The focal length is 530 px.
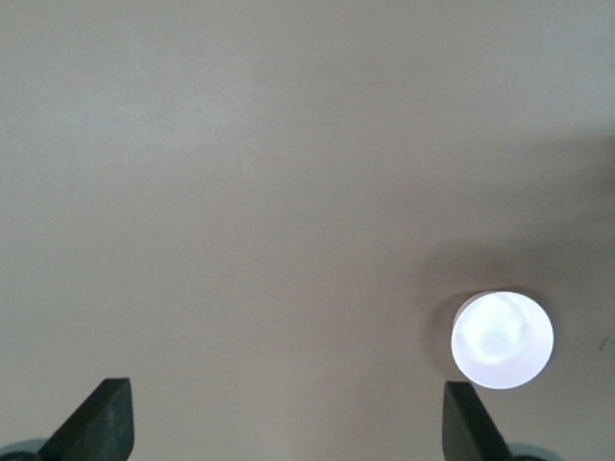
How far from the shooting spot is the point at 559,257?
0.631 meters

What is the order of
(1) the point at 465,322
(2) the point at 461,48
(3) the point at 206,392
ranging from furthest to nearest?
(3) the point at 206,392
(1) the point at 465,322
(2) the point at 461,48

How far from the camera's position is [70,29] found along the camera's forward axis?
61.8 cm

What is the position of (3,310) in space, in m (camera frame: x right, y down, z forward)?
(-0.387, 0.101, 0.682)

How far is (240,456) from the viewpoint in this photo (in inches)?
27.48

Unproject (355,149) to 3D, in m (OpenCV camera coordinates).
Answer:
(0.057, -0.096, 0.623)

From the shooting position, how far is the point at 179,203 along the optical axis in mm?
646

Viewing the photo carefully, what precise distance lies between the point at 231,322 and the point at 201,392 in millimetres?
102

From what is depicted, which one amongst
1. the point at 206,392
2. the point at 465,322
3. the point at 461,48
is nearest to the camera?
the point at 461,48

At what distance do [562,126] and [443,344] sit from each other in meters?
0.298

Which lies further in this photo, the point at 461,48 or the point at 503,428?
the point at 503,428

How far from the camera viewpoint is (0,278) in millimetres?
675

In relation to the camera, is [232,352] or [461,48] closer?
[461,48]

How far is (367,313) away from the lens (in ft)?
2.151

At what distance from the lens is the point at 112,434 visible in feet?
0.461

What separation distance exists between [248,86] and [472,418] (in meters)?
0.546

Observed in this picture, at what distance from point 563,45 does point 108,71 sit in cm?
53.1

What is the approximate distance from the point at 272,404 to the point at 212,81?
408 mm

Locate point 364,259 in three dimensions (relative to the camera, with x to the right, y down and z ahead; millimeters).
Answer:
(70, 35, 645)

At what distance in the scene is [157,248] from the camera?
0.657 meters

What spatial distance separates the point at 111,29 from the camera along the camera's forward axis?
2.017 ft

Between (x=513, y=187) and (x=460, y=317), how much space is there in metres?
0.166

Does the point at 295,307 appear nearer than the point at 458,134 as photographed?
No
